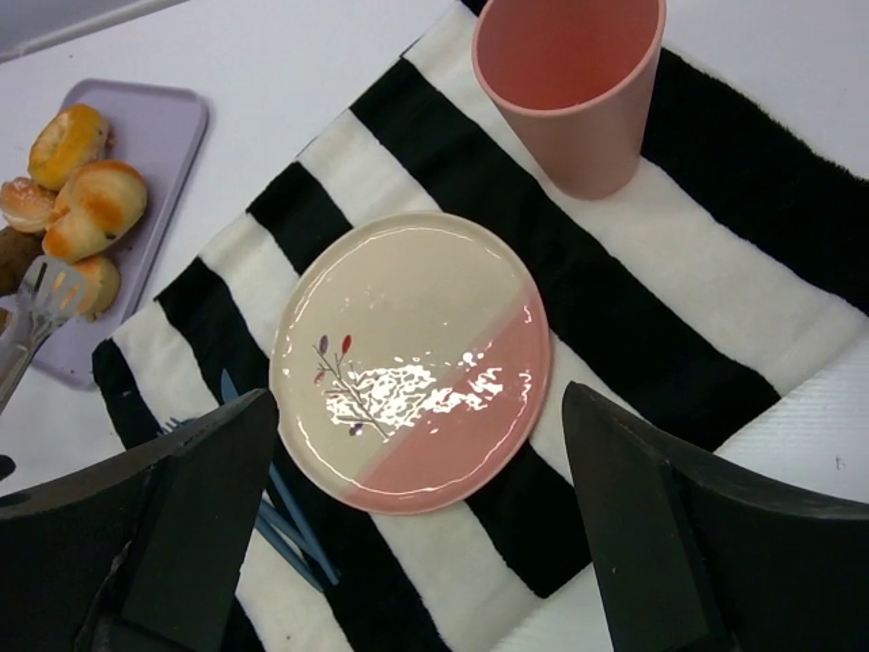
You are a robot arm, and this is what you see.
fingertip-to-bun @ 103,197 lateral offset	left 11 inches
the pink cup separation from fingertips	10 inches
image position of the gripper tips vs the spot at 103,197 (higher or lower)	lower
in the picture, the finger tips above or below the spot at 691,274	below
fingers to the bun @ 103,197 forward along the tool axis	12 inches
